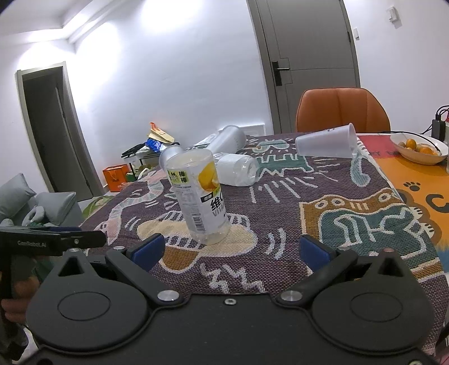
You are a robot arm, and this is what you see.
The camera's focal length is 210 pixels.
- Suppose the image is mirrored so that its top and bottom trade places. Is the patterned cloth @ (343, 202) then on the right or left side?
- right
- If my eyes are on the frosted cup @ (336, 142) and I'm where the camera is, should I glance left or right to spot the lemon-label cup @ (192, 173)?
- left
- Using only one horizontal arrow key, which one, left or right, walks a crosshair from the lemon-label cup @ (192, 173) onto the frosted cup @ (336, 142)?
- right
